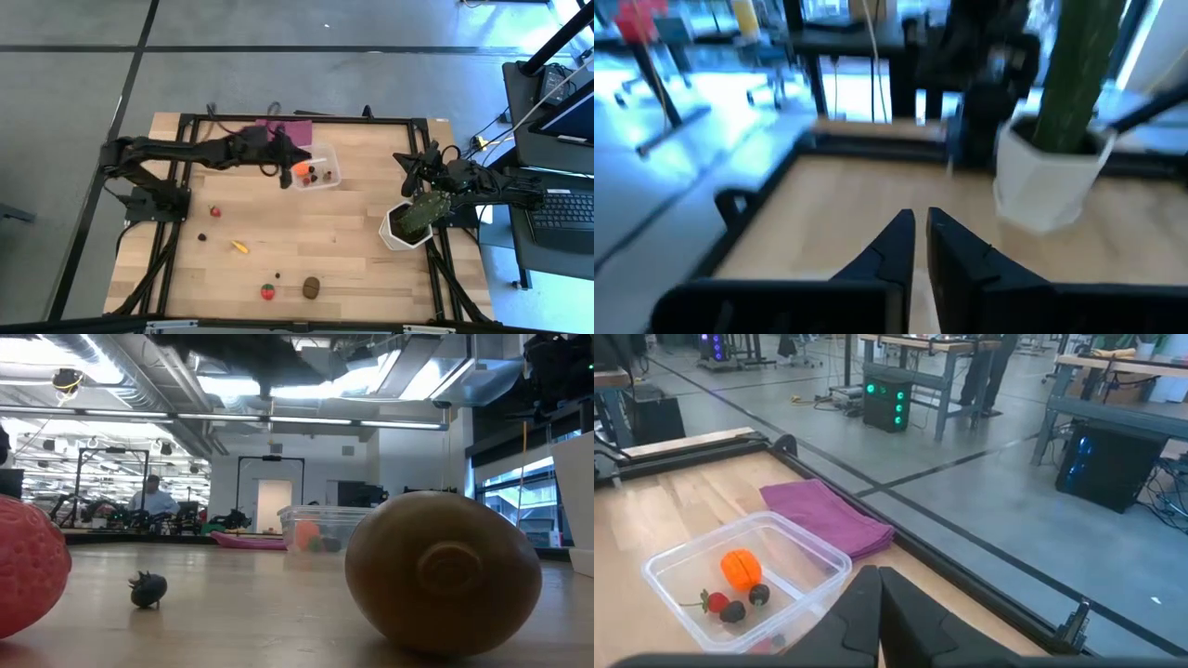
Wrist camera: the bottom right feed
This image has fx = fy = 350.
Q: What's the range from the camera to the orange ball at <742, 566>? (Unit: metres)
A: 0.406 m
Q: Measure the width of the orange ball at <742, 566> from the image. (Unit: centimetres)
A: 3.9 cm
